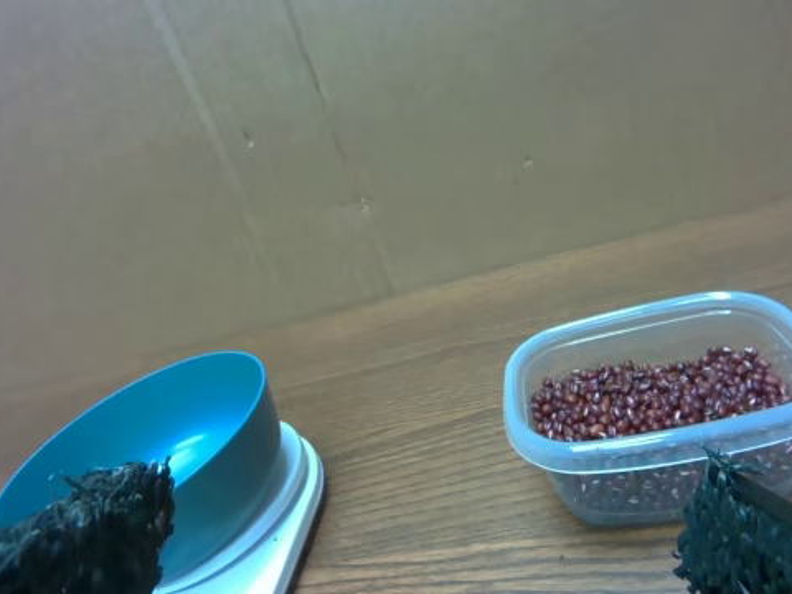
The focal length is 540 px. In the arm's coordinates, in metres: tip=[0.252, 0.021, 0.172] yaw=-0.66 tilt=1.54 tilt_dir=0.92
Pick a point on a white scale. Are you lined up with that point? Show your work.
White scale: at (251, 566)
Spot straight below the gripper: below the picture
Offset right in the picture ~ -0.167 m
Offset up in the picture ~ 0.137 m
Picture right, in the arm's axes = (cos(yaw), sin(yaw)) = (cos(-0.66), sin(-0.66)) = (0.790, -0.613)
Picture up, in the arm's axes = (-sin(yaw), cos(yaw)) = (0.613, 0.790)
Move = offset right * picture right + offset up * picture up = -0.167 * (0.790, -0.613) + 0.137 * (0.613, 0.790) = (-0.048, 0.211) m
Target = tip + move = (0.252, 0.021) + (-0.048, 0.211) = (0.204, 0.232) m
Length of the move = sqrt((-0.048)**2 + 0.211**2) = 0.216 m
Lined up (within 0.02 m)? 0.216 >= 0.02, so no
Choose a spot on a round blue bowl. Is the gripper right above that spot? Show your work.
Round blue bowl: at (193, 418)
Spot straight below the gripper: below the picture
Offset right in the picture ~ -0.236 m
Offset up in the picture ~ 0.250 m
Picture right, in the arm's axes = (cos(yaw), sin(yaw)) = (cos(-0.66), sin(-0.66)) = (0.790, -0.613)
Picture up, in the arm's axes = (-sin(yaw), cos(yaw)) = (0.613, 0.790)
Move = offset right * picture right + offset up * picture up = -0.236 * (0.790, -0.613) + 0.250 * (0.613, 0.790) = (-0.033, 0.342) m
Target = tip + move = (0.252, 0.021) + (-0.033, 0.342) = (0.219, 0.363) m
Length of the move = sqrt((-0.033)**2 + 0.342**2) = 0.344 m
Lined up (within 0.02 m)? 0.344 >= 0.02, so no
